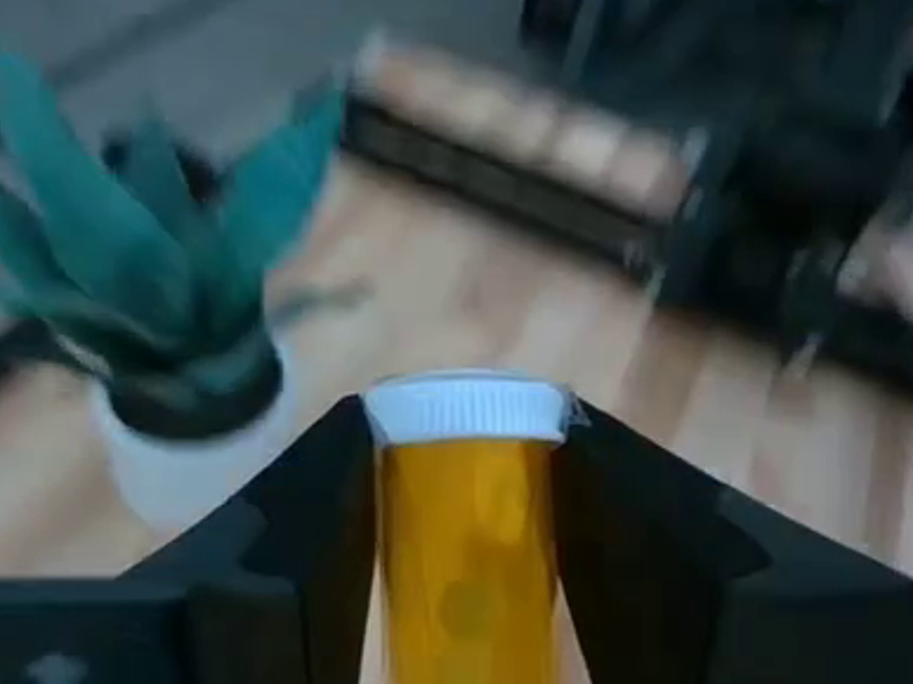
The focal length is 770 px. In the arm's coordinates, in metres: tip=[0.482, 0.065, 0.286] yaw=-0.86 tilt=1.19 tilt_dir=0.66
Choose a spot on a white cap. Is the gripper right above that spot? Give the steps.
White cap: pixel (449, 404)
Going straight down, the gripper lands at: (455, 428)
Offset right in the picture ≈ -0.003 m
Offset up in the picture ≈ -0.005 m (as if seen from straight overhead; perspective puts the point's pixel above the landing spot)
Picture right, in the arm's axes = (cos(yaw), sin(yaw)) = (cos(-0.86), sin(-0.86)) = (0.652, -0.758)
Picture up, in the arm's axes = (-sin(yaw), cos(yaw)) = (0.758, 0.652)
Move = offset right × picture right + offset up × picture up = -0.003 × (0.652, -0.758) + (-0.005) × (0.758, 0.652) = (-0.006, -0.001) m
New position = tip + move = (0.482, 0.065) + (-0.006, -0.001) = (0.476, 0.064) m
Distance to move = √((-0.006)² + (-0.001)²) = 0.006 m
Lined up (within 0.02 m)? 0.006 < 0.02, so yes
